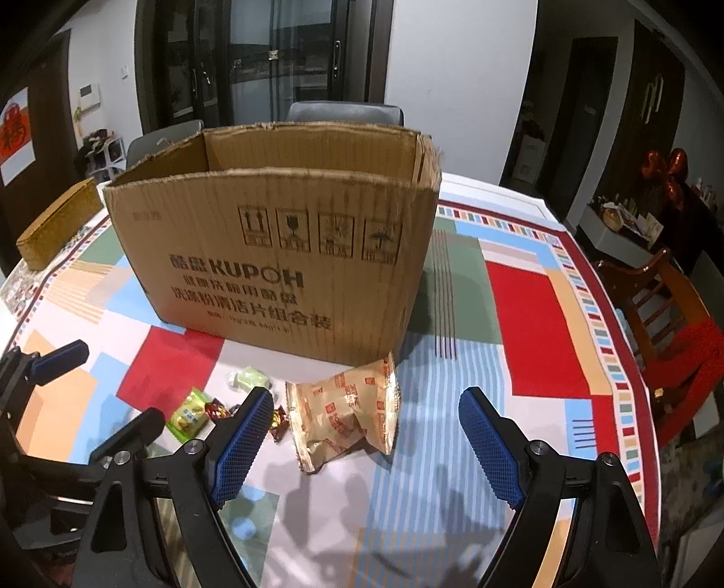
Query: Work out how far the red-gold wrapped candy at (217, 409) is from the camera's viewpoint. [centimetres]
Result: 17.2
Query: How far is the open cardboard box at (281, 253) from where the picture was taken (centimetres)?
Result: 14.0
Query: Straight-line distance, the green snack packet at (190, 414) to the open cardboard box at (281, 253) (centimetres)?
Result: 13.9
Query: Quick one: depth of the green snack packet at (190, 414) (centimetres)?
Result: 16.6
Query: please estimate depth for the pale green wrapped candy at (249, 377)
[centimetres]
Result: 19.7
